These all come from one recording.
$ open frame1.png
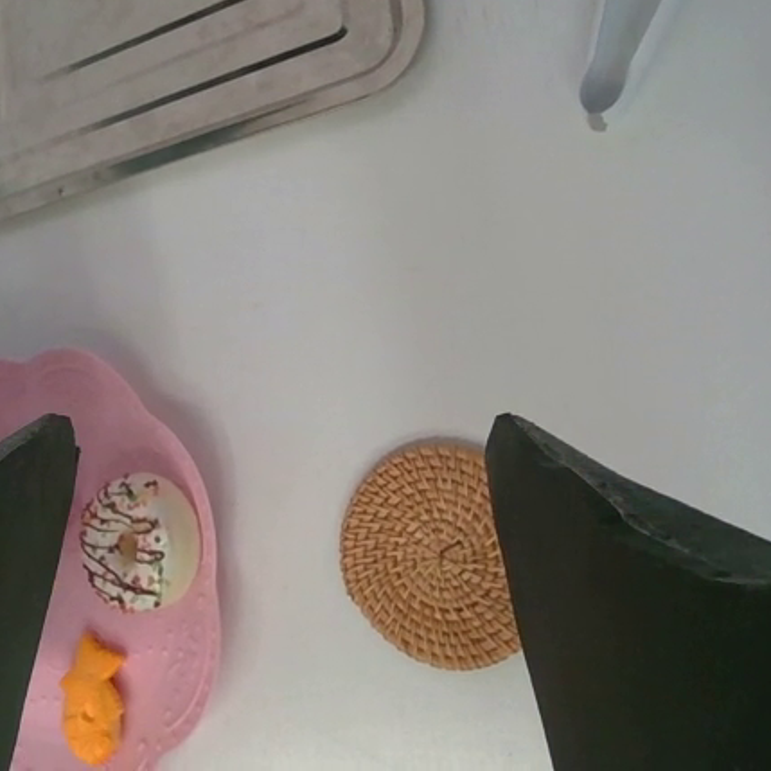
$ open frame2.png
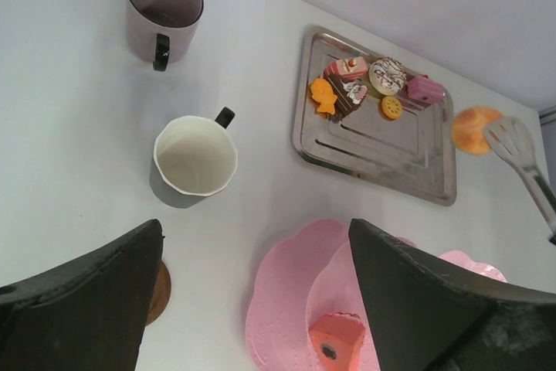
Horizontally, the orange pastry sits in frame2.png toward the right.
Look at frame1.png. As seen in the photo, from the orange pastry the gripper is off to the right.
